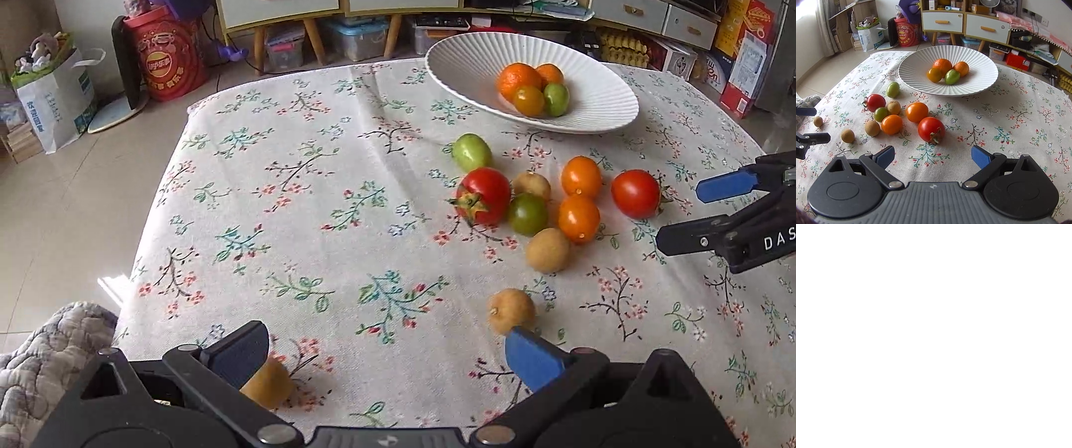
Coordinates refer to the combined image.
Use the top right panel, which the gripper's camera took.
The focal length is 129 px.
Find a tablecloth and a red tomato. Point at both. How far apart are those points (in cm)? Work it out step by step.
Tablecloth: pixel (1011, 120), depth ≈ 20.6 cm
Red tomato: pixel (931, 130), depth ≈ 16.6 cm
Difference in the image plane ≈ 14.7 cm
Depth difference = 20.6 - 16.6 = 4.0 cm
Total distance = √(difference in the image plane² + depth difference²) = √(14.7² + 4.0²) = 15.2 cm
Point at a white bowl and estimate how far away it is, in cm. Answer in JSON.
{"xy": [916, 68], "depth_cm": 27.5}
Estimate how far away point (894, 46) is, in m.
1.22
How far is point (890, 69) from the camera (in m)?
0.32
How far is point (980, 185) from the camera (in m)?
0.06
